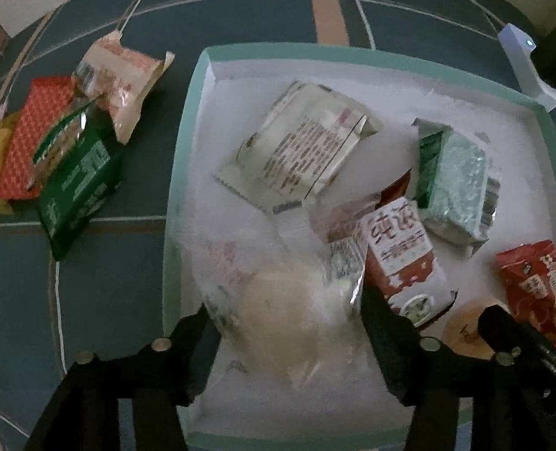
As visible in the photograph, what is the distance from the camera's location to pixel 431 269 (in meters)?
0.12

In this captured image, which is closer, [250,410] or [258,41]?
[250,410]

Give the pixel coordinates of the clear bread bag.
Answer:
(290, 308)

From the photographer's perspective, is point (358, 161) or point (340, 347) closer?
point (340, 347)

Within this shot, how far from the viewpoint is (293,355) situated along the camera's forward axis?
9.0cm

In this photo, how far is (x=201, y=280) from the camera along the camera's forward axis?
0.316 ft

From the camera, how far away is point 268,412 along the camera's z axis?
5.16 inches

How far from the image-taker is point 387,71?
157 millimetres

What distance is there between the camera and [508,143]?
0.16 m

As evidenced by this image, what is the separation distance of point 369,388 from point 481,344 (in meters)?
0.07

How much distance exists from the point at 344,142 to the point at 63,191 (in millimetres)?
176

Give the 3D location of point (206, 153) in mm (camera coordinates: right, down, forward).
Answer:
(-44, -44, 160)

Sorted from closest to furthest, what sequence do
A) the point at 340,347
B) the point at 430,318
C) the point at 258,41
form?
the point at 340,347, the point at 430,318, the point at 258,41

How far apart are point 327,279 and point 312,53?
5.55 inches

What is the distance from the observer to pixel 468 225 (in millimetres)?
123

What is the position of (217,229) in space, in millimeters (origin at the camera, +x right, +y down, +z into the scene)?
(-34, 2, 151)

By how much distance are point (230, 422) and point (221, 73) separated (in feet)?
0.74

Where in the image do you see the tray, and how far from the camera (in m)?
(188,117), 0.138 m

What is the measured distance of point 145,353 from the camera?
74mm
